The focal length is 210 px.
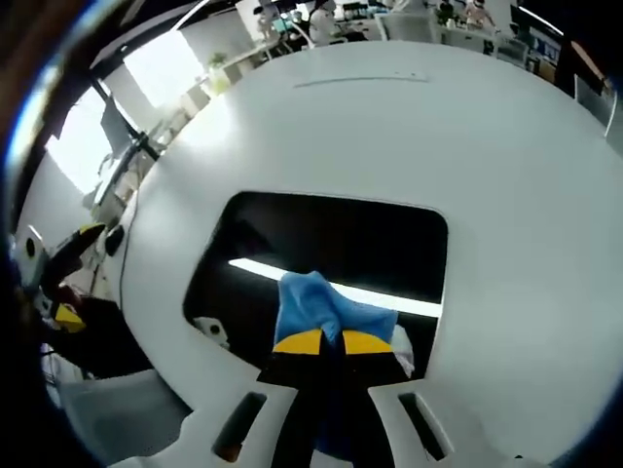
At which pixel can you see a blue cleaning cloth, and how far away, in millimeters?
(320, 307), 113 millimeters

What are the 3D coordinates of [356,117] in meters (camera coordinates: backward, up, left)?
(-0.244, 0.167, -0.046)

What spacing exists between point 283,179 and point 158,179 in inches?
16.07

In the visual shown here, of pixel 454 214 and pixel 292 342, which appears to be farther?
pixel 454 214

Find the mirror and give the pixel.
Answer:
[332,243]

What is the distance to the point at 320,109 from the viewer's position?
0.280 metres

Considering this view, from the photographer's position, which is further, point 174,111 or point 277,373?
point 174,111

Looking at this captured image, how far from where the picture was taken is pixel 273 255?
0.558ft

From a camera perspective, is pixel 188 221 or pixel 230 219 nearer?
pixel 230 219

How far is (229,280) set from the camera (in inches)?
6.75

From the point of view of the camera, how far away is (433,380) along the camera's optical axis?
9.8 centimetres

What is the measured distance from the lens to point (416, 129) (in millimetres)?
206

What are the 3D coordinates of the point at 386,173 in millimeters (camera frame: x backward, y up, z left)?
(-185, 64, -62)

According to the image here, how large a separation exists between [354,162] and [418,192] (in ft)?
0.242

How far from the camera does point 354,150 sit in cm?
21.1

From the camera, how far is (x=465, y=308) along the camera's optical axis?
0.372ft

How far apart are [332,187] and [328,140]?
0.081m

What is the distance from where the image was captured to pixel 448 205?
0.500ft

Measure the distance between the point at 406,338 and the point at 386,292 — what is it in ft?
0.113
